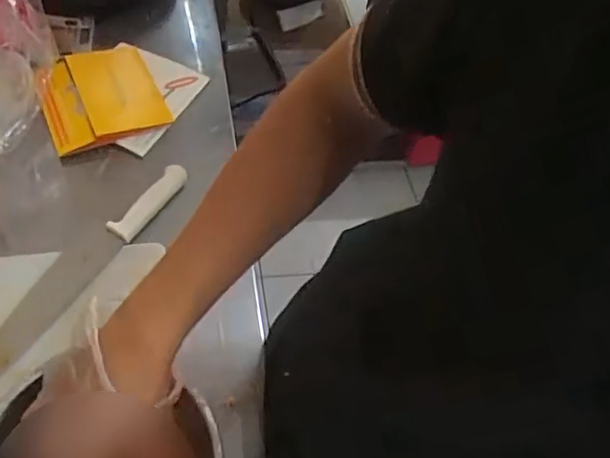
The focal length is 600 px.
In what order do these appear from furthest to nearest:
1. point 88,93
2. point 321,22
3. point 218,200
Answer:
point 321,22 > point 88,93 > point 218,200

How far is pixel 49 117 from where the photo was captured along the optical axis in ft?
2.42

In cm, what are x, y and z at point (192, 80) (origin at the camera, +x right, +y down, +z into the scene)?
(-15.8, -21.0, 82.3)

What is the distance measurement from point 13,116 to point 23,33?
10.6 cm

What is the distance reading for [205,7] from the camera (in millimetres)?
1009

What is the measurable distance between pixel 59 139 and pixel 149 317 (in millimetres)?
400

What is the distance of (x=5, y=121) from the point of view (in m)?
0.69

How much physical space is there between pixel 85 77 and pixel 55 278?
30.0 centimetres

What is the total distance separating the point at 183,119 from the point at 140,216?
17.6 centimetres

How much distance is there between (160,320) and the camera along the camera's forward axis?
429 mm

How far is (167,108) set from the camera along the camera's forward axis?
31.34 inches

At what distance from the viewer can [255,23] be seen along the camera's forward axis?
1.65 m

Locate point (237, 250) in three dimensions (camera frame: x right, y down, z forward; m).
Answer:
(-0.051, 0.015, 0.442)

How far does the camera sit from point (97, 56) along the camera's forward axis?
0.80 m

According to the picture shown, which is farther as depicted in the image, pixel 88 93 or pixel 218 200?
pixel 88 93

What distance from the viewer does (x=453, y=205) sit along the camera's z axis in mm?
480

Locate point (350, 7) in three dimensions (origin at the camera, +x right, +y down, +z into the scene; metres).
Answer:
(0.129, -0.663, 1.811)

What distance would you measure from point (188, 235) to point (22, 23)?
44.2cm

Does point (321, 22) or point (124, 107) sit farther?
point (321, 22)

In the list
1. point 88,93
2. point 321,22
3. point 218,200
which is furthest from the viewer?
point 321,22

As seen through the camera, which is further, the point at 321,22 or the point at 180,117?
the point at 321,22

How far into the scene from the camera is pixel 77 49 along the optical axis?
81.9 centimetres

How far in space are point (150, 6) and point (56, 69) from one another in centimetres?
23.6
